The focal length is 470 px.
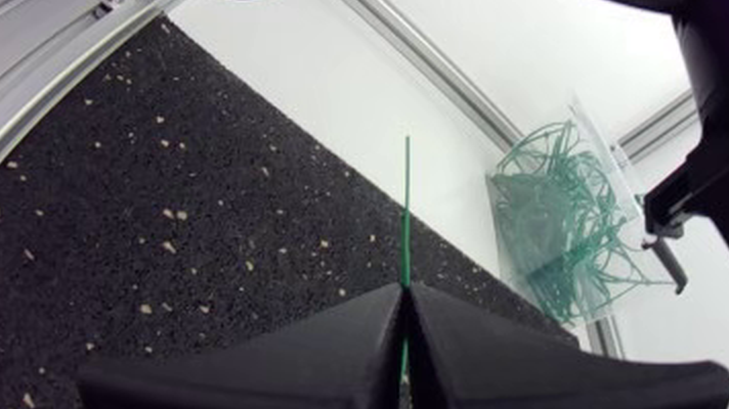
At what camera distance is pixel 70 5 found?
8.66 inches

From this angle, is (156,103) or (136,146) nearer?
(136,146)

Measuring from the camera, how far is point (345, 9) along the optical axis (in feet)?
2.040

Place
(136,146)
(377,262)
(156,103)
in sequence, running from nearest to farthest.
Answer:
(136,146) < (156,103) < (377,262)

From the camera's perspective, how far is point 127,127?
0.246 m

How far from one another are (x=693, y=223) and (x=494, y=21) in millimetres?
464

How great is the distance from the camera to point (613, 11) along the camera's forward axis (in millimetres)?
625

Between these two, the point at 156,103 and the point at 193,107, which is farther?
the point at 193,107

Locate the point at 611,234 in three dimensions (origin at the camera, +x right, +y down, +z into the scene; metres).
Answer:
(0.243, 0.033, 0.417)

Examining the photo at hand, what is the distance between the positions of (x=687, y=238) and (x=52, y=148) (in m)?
0.794

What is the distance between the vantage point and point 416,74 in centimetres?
67.4

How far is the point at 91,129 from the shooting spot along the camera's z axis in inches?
8.89

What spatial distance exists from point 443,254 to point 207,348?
0.847 feet

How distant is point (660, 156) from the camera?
736mm

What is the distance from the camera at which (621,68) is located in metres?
0.689

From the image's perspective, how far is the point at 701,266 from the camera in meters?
0.569

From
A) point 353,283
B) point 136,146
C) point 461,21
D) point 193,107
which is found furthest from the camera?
point 461,21

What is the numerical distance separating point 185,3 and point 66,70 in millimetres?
189

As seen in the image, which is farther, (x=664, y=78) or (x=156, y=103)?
(x=664, y=78)

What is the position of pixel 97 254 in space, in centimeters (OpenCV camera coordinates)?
(-12.9, 2.6, 19.7)

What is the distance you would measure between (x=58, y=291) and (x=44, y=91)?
0.320 feet

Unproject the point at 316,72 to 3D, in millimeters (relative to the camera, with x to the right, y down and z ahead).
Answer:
(-51, -134, 463)

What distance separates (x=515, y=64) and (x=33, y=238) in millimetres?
716
